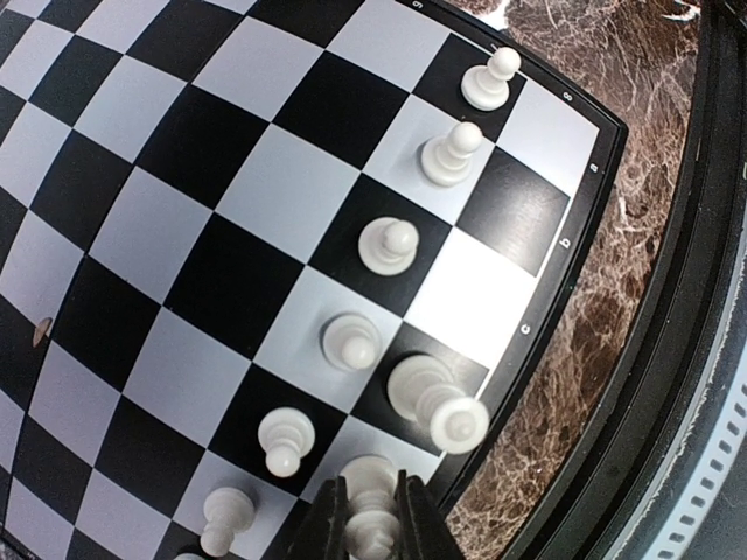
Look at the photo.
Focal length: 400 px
[INFO] Cam-frame gripper up/down to face the board @ <203, 152>: up
[INFO] planar TCP move to the pawn @ <447, 154>: right by 2 cm / up by 8 cm
[INFO] the board @ <203, 152> lateral side relative to the gripper: left
[INFO] fingertips to the pawn @ <447, 154> along approach axis: 5 cm
[INFO] forward distance from the jaw tips along the gripper's pointing direction to the board @ <203, 152>: 5 cm
